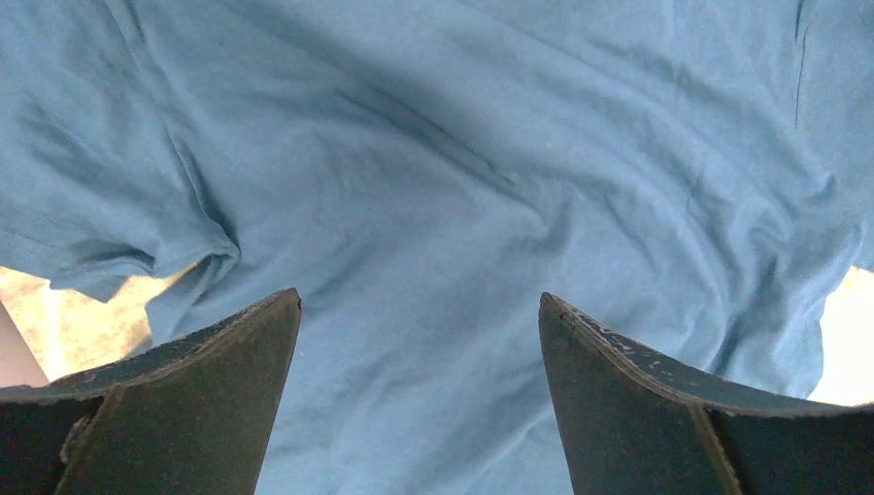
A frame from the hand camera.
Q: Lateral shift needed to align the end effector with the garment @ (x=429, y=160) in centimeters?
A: 0.1 cm to the right
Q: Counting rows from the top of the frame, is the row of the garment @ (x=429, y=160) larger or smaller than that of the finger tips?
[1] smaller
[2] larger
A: 1
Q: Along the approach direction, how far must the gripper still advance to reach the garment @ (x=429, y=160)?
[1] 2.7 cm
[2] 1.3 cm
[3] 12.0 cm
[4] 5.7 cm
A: 3
